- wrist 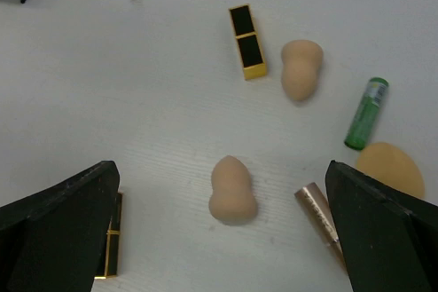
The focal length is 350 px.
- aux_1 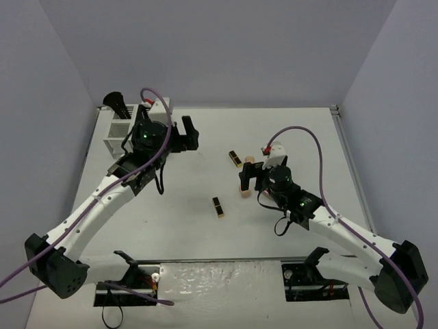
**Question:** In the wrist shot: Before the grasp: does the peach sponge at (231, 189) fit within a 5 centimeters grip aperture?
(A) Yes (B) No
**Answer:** (A)

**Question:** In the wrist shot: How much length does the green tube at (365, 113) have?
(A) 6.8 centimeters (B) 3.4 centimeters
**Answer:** (A)

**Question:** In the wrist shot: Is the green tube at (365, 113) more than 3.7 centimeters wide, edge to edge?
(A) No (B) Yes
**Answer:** (A)

